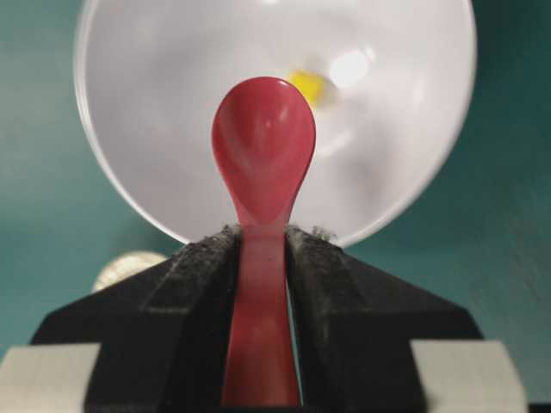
Q1. For the log: distance between the point at column 334, row 170 and the bowl @ column 154, row 102? Round it.
A1. The distance of the point at column 334, row 170 from the bowl @ column 154, row 102 is about 3 inches.

Q2. From where this photo was taken, how far away is the point at column 165, row 37? Round it.
A2. Along the camera's viewing axis, the point at column 165, row 37 is 9 inches out.

Q3. 2.9 inches — is the spoon @ column 263, row 154 closer than that to the camera? (Y/N)
A3. N

Q4. Is the camera more than 1.3 inches away from the point at column 67, row 355? (Y/N)
A4. Y

Q5. What's the depth of the bowl @ column 154, row 102 in this frame? Round it.
A5. From the lens, the bowl @ column 154, row 102 is about 9 inches away.

Q6. Say the depth of the point at column 277, row 240. Round it.
A6. From where the picture was taken, the point at column 277, row 240 is about 6 inches away.

Q7. What is the direct line distance between the spoon @ column 263, row 154 and the point at column 165, row 37? Round it.
A7. The distance from the spoon @ column 263, row 154 to the point at column 165, row 37 is 4 inches.

